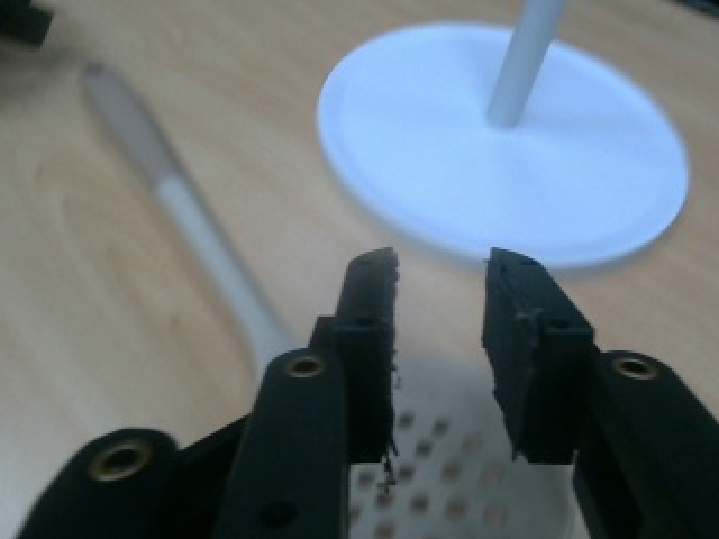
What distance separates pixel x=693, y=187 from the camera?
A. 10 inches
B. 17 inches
A. 10 inches
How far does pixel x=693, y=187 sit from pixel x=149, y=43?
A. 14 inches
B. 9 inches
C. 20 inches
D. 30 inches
A. 14 inches
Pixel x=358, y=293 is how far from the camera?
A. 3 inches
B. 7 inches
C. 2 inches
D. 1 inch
A. 3 inches
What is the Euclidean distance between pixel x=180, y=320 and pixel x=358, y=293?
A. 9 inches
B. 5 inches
B. 5 inches
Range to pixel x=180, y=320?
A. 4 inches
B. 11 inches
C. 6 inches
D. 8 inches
D. 8 inches
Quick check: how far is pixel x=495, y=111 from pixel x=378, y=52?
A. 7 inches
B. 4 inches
B. 4 inches
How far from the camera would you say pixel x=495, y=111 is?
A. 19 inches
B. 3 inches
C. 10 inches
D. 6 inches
C. 10 inches
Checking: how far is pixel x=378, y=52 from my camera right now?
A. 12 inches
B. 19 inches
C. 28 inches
A. 12 inches
